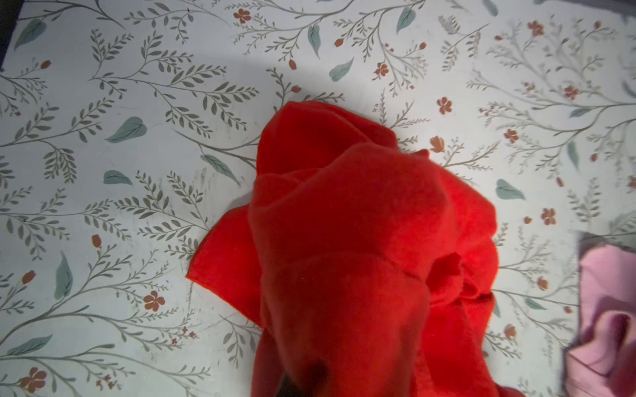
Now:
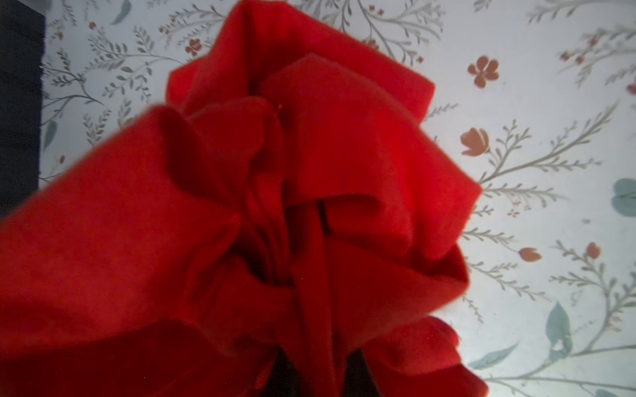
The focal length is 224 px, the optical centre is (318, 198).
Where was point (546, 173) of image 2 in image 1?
[469, 169]
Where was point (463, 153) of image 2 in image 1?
[430, 149]
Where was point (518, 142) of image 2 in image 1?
[458, 149]
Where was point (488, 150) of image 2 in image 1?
[444, 151]
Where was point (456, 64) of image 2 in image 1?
[431, 96]
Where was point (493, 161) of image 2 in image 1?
[445, 157]
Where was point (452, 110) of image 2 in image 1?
[427, 122]
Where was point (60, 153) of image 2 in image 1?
[42, 58]
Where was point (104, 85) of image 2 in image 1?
[128, 11]
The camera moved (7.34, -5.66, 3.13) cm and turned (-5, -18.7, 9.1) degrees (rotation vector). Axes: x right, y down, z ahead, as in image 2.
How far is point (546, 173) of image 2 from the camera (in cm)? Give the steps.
In image 1: (469, 169)
Lens distortion: small
With the camera's turn undone = (469, 169) rotated by (5, 18.7, -9.1) degrees = (606, 94)
Disparity in y = 94 - 173 = -79 px
Pixels from centre = 94 - 198 = -104 px
Depth = (focal length * move down - pixels from centre * move ahead) / disparity = (224 * (-5.66) - (-104) * 3.13) / (-79) = (-1267.84 - (-325.52)) / (-79) = -942.32 / (-79) = 11.9 cm
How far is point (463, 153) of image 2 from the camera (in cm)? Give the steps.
In image 1: (430, 149)
Lens distortion: small
With the camera's turn undone = (430, 149) rotated by (5, 18.7, -9.1) degrees = (535, 82)
Disparity in x = 535 - 463 = 72 px
Pixels from centre = 535 - 318 = 217 px
Depth = (focal length * move right - pixels from centre * move ahead) / disparity = (224 * 7.34 - 217 * 3.13) / 72 = (1644.16 - 679.21) / 72 = 964.95 / 72 = 13.4 cm
